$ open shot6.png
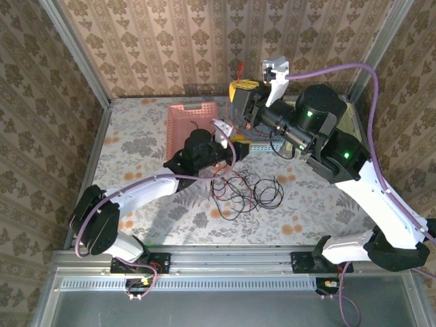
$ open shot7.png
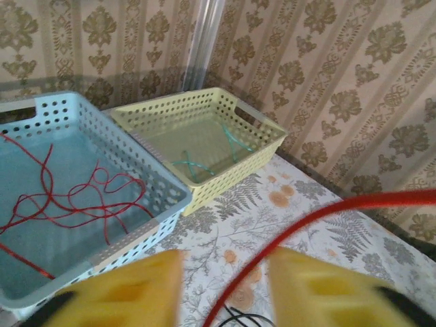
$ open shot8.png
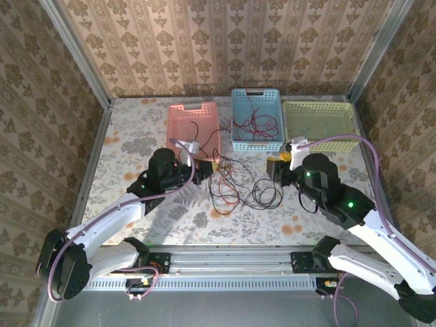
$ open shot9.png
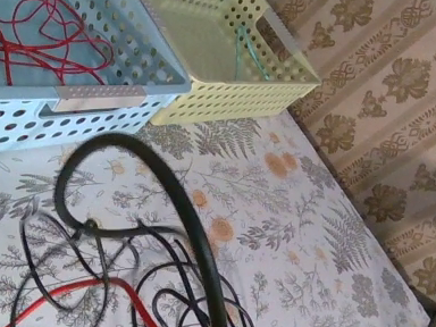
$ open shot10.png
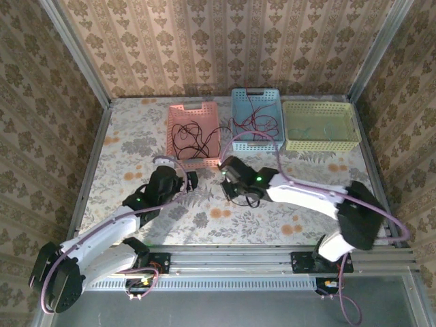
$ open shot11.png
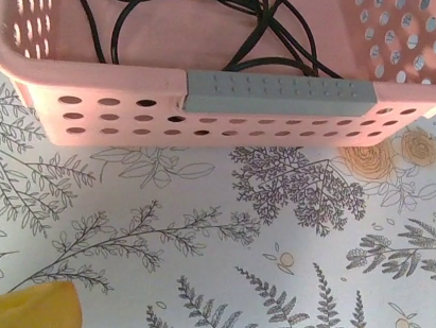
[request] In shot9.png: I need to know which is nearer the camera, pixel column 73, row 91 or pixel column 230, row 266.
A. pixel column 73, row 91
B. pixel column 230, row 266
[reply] A. pixel column 73, row 91
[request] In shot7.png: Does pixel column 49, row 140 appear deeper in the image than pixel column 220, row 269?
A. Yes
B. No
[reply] A. Yes
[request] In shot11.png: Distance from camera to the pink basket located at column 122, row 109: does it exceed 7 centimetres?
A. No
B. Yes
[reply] B. Yes
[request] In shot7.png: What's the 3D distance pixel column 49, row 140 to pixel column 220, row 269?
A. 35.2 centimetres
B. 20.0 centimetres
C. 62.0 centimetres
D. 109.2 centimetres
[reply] A. 35.2 centimetres
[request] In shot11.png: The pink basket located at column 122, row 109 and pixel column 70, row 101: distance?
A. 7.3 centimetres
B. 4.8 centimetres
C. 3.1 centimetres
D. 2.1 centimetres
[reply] D. 2.1 centimetres
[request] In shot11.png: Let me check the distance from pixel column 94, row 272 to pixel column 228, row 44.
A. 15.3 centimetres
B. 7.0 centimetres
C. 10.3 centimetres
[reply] A. 15.3 centimetres
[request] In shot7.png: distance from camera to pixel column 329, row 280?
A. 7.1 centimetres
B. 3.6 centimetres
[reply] A. 7.1 centimetres
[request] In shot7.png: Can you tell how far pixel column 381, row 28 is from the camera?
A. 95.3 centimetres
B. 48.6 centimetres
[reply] B. 48.6 centimetres
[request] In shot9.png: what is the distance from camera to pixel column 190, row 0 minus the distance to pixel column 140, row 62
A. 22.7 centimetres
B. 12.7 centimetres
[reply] A. 22.7 centimetres
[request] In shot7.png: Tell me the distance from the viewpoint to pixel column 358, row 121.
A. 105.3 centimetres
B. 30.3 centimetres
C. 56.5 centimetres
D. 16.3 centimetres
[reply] C. 56.5 centimetres
